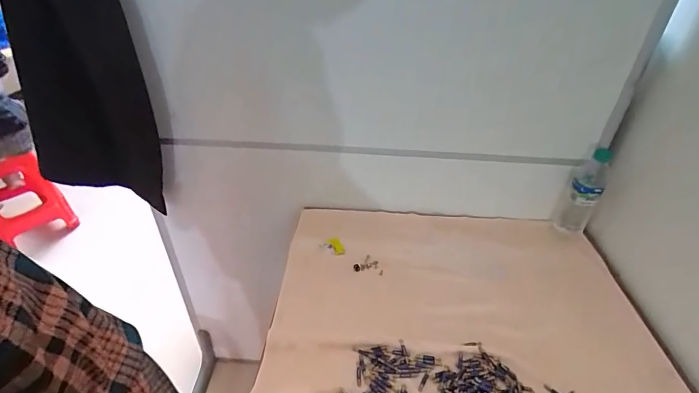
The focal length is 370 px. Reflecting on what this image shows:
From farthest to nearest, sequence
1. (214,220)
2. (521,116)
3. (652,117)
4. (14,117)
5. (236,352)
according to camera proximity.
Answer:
(14,117)
(236,352)
(214,220)
(652,117)
(521,116)

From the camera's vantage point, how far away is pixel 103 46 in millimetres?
717

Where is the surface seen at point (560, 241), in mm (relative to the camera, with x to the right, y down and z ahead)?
(499, 107, 886)

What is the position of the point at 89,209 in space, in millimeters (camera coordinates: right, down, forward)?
(-1224, 63, 1759)

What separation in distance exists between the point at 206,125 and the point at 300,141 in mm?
225

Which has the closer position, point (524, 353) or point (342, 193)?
point (524, 353)

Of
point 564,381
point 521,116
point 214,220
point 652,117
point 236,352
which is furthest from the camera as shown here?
point 236,352

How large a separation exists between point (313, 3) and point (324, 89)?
24.5 centimetres

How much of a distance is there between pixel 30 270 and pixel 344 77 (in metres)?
0.417

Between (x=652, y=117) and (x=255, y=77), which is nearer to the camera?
(x=255, y=77)

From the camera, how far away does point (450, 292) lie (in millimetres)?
732

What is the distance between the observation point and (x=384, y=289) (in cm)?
73.5

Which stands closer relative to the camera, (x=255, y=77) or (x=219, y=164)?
(x=255, y=77)

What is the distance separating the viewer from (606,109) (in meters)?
0.762

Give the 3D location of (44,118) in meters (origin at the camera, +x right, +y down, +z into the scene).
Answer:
(-0.627, -0.161, 0.769)

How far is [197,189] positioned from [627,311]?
0.990m

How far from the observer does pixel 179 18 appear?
0.692 meters

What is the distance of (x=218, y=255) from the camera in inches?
44.21

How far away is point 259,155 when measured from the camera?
35.04 inches

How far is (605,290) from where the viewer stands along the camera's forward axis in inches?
28.49

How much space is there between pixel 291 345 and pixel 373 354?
138 millimetres

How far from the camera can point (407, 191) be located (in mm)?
950

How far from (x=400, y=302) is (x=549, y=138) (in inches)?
18.28
